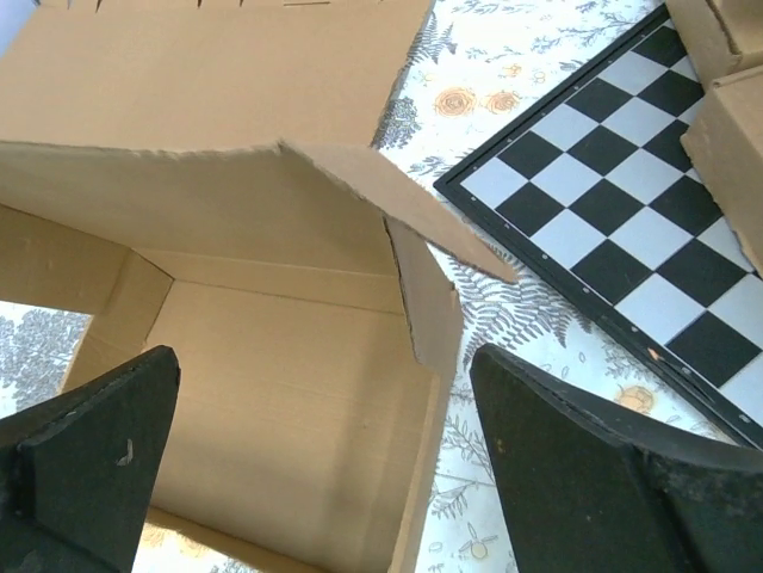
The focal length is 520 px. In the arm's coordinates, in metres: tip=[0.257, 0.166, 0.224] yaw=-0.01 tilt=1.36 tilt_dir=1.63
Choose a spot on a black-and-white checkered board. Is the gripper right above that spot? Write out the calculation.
Black-and-white checkered board: pixel (579, 188)
Going straight down, the gripper lands at: (426, 468)
Gap right in the image ~ 0.128 m
Gap up in the image ~ 0.183 m
Image right, in the arm's axes = (cos(yaw), sin(yaw)) = (cos(-0.01), sin(-0.01)) = (1.000, -0.010)
Image up, in the arm's axes = (-sin(yaw), cos(yaw)) = (0.010, 1.000)
Move = gap right * image right + gap up * image up = 0.128 * (1.000, -0.010) + 0.183 * (0.010, 1.000) = (0.130, 0.182) m
New position = tip + move = (0.257, 0.166) + (0.130, 0.182) = (0.387, 0.348) m
Length of the move = sqrt(0.130**2 + 0.182**2) = 0.224 m
Lined up (within 0.02 m)? 0.224 >= 0.02, so no
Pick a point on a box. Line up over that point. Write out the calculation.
Box: pixel (755, 143)
Going straight down, the gripper lands at: (426, 468)
Gap right in the image ~ 0.211 m
Gap up in the image ~ 0.158 m
Image right, in the arm's axes = (cos(yaw), sin(yaw)) = (cos(-0.01), sin(-0.01)) = (1.000, -0.010)
Image up, in the arm's axes = (-sin(yaw), cos(yaw)) = (0.010, 1.000)
Move = gap right * image right + gap up * image up = 0.211 * (1.000, -0.010) + 0.158 * (0.010, 1.000) = (0.213, 0.156) m
New position = tip + move = (0.257, 0.166) + (0.213, 0.156) = (0.470, 0.322) m
Length of the move = sqrt(0.213**2 + 0.156**2) = 0.264 m
Already lined up (within 0.02 m)? 0.264 >= 0.02, so no
